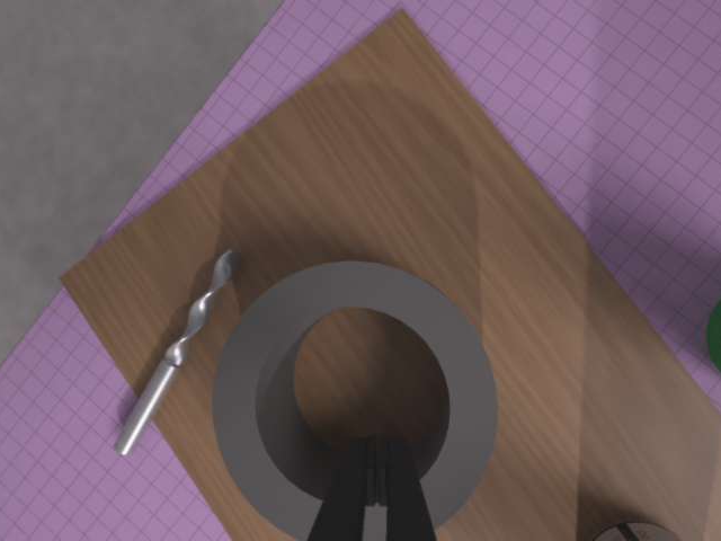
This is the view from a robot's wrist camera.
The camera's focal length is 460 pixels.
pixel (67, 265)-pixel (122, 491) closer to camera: pixel (122, 491)
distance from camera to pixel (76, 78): 1.271 m
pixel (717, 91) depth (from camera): 0.202 m
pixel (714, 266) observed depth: 0.200 m
